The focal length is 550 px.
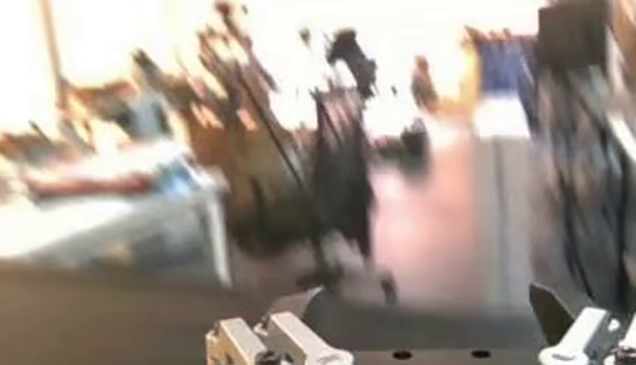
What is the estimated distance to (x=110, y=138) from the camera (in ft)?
10.745

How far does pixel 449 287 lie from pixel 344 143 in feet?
2.921

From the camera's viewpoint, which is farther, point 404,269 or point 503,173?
point 404,269

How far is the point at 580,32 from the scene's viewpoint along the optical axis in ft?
6.117

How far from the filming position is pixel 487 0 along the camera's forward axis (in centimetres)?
591.5

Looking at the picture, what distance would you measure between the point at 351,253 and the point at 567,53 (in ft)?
4.552

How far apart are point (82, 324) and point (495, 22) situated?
608.3cm

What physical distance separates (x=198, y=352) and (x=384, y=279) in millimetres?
2007

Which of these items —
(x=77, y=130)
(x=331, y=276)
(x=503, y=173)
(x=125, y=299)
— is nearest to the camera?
(x=125, y=299)

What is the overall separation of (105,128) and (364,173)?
1731mm

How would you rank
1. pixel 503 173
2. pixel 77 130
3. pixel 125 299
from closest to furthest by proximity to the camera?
pixel 125 299 → pixel 503 173 → pixel 77 130

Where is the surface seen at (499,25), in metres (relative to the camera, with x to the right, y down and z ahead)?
(2.054, -1.784, 5.932)

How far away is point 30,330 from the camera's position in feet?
2.126

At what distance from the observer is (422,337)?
52.1cm

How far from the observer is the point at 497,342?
1.627 feet

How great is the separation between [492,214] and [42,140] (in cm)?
318.0

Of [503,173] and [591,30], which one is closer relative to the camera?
[503,173]

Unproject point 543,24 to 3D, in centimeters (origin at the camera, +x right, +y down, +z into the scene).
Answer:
(88.0, -62.0, 201.2)

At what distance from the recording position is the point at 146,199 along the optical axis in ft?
4.021

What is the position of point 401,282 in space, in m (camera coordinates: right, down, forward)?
(0.398, 0.474, 2.566)

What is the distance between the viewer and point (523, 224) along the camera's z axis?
1126mm

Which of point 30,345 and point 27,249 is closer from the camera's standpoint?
point 30,345

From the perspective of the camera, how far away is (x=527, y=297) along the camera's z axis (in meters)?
1.153
